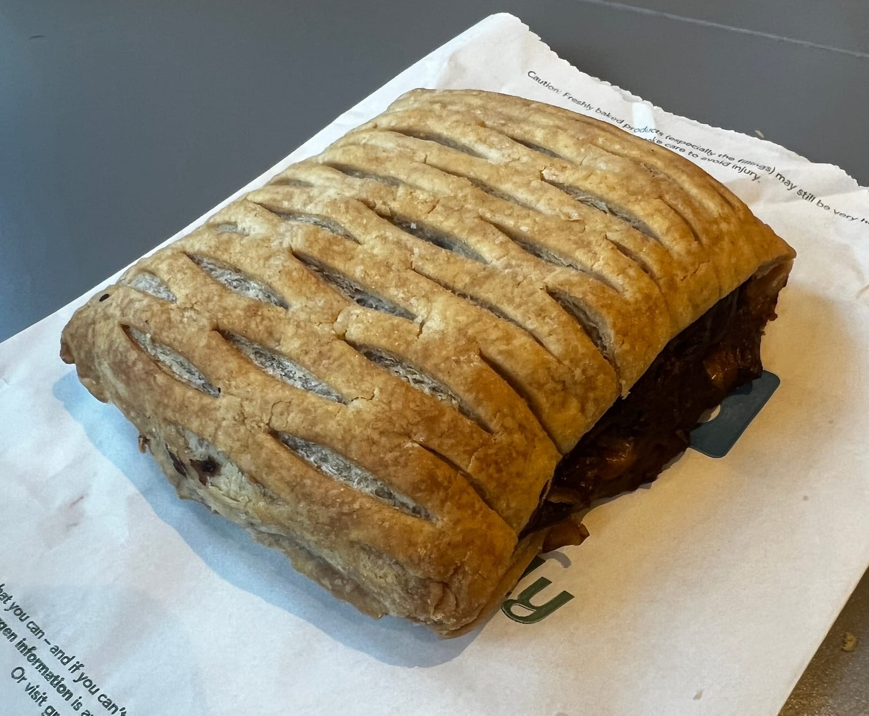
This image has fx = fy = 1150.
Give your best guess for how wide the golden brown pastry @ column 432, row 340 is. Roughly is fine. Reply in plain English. In reality, the golden brown pastry @ column 432, row 340 is 85 mm wide.
